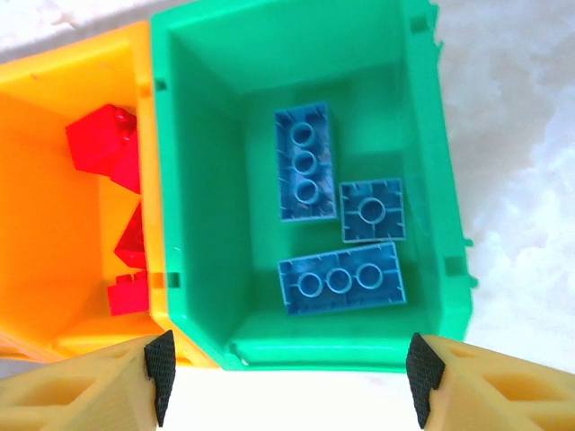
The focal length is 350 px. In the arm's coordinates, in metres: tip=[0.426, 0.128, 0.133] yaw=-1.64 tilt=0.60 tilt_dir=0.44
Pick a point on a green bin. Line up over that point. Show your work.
Green bin: at (198, 180)
Going straight down, the gripper lands at: (348, 296)
Gap right in the picture ≈ -0.065 m
Gap up in the picture ≈ 0.060 m
Picture right, in the arm's axes = (cos(yaw), sin(yaw)) = (cos(-1.64), sin(-1.64)) = (-0.069, -0.998)
Picture up, in the arm's axes = (-sin(yaw), cos(yaw)) = (0.998, -0.069)
Move = gap right × picture right + gap up × picture up = -0.065 × (-0.069, -0.998) + 0.060 × (0.998, -0.069) = (0.064, 0.061) m
Target = tip + move = (0.426, 0.128) + (0.064, 0.061) = (0.490, 0.189) m
Distance to move = √(0.064² + 0.061²) = 0.088 m
Lined up already (within 0.02 m)? 0.088 ≥ 0.02, so no
